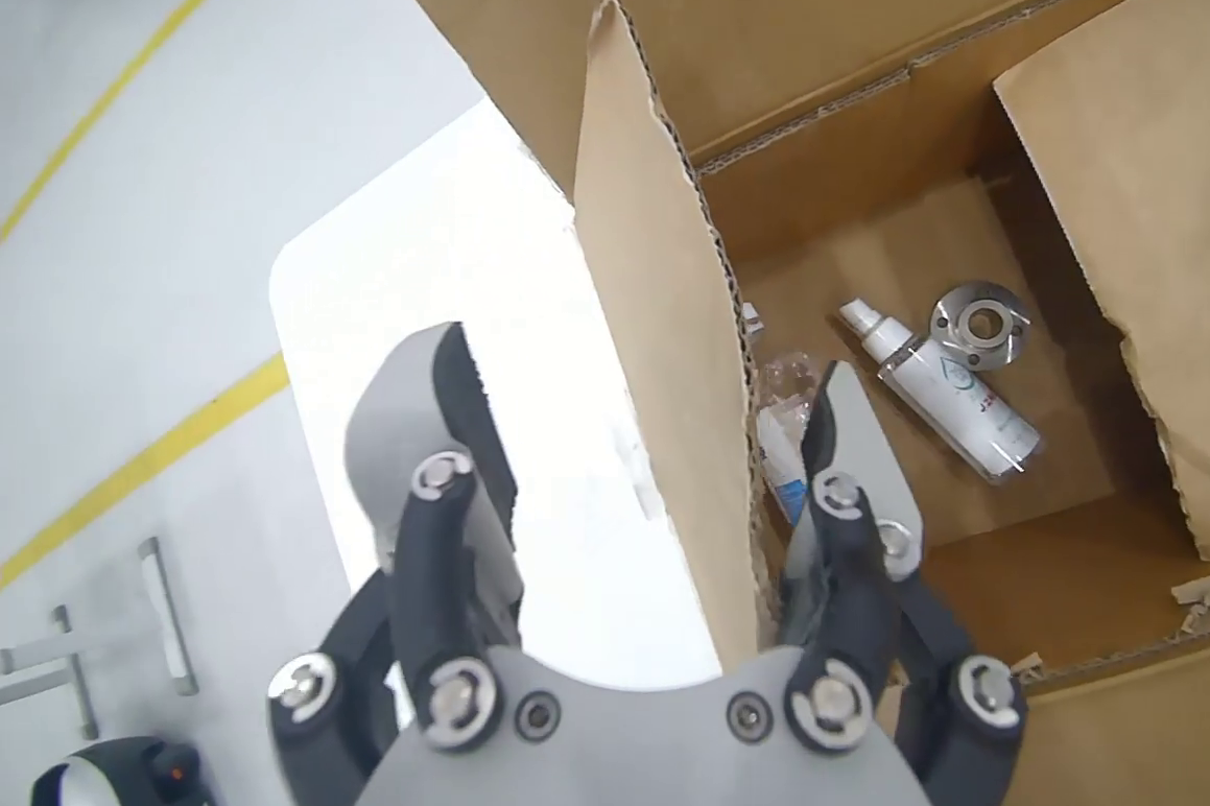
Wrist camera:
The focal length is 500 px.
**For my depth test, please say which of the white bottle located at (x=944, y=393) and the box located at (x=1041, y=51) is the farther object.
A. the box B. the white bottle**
B

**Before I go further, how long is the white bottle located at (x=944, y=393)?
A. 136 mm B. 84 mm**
A

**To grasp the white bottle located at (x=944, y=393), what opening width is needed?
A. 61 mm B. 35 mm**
B

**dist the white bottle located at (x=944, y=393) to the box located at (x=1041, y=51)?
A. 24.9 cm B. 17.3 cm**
B

